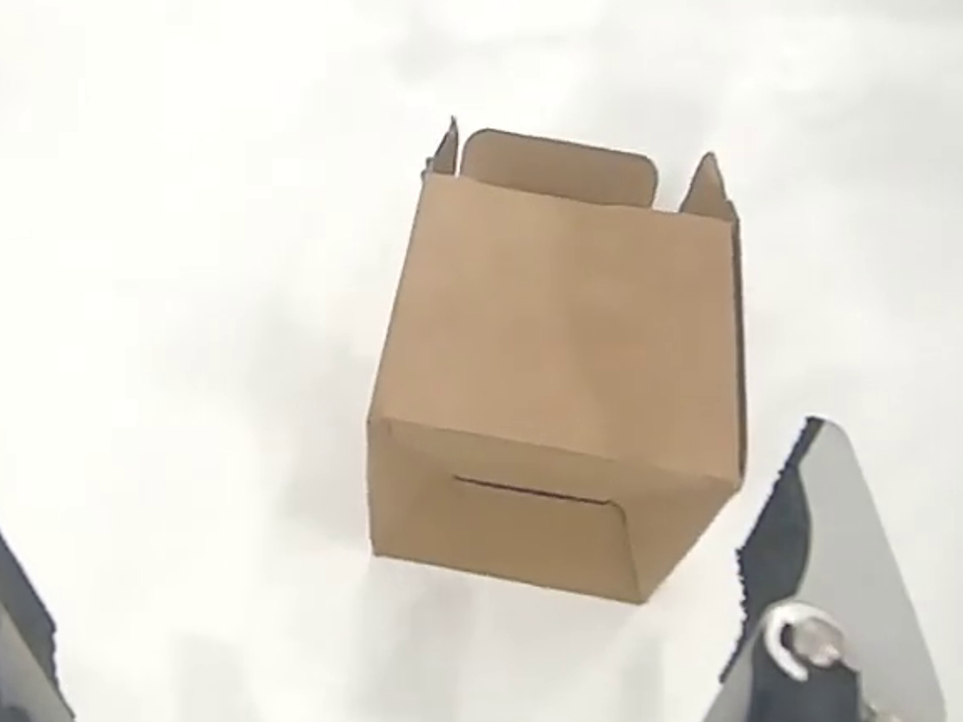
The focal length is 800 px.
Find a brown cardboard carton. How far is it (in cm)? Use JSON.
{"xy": [555, 425], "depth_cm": 17.6}
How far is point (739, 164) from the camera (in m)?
0.341
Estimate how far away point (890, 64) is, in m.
0.384
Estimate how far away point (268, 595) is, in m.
0.232
